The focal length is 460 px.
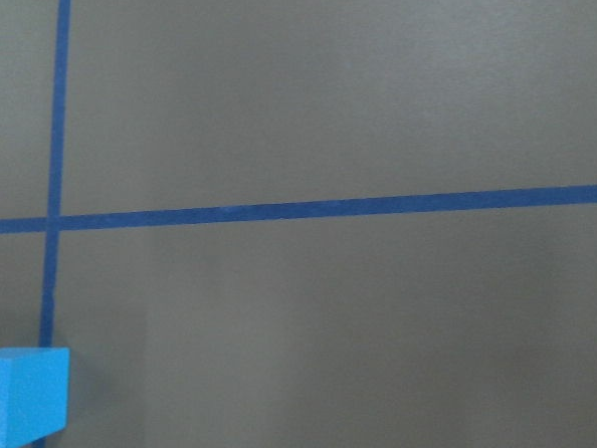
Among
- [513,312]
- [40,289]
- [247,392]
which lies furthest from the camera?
[40,289]

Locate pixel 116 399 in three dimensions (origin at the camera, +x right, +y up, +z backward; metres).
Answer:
(-0.115, -0.111, -0.294)

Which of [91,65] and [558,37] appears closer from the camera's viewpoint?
[558,37]

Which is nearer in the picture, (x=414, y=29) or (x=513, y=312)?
(x=513, y=312)

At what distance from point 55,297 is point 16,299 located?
30 mm

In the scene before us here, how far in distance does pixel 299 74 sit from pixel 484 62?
113 mm

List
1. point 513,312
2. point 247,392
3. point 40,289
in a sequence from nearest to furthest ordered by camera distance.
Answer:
point 513,312
point 247,392
point 40,289

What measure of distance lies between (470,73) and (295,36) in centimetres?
11.2

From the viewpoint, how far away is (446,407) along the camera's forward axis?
0.258m

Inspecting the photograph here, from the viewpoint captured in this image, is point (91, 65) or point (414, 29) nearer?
point (414, 29)

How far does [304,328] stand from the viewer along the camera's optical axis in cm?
27.7

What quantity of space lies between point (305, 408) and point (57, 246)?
196mm

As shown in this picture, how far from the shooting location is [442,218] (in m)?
0.270

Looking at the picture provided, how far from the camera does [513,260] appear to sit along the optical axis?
260mm

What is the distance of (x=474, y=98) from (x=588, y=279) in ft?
0.395

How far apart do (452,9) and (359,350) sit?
21.5cm

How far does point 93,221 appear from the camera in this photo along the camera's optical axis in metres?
0.312

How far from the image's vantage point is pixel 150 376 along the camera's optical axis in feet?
0.958

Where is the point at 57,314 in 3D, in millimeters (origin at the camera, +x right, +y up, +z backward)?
(-159, -60, -309)

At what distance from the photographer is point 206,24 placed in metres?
0.314

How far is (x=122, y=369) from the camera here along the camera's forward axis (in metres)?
0.296

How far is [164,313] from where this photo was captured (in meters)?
0.295

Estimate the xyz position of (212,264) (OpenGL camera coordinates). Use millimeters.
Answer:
(-54, -26, -293)
